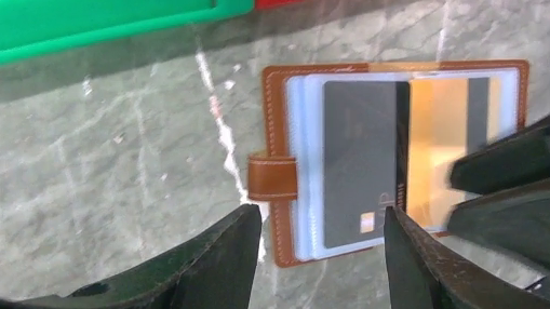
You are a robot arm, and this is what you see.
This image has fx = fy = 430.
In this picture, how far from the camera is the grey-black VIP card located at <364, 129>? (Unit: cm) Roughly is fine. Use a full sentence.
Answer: In this image, the depth of the grey-black VIP card located at <364, 129> is roughly 22 cm.
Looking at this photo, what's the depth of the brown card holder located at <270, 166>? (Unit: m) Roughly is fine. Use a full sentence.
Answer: From the lens, the brown card holder located at <270, 166> is about 0.20 m away.
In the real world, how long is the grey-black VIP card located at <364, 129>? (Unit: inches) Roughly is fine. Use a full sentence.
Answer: A ruler laid along the grey-black VIP card located at <364, 129> would read about 3 in.
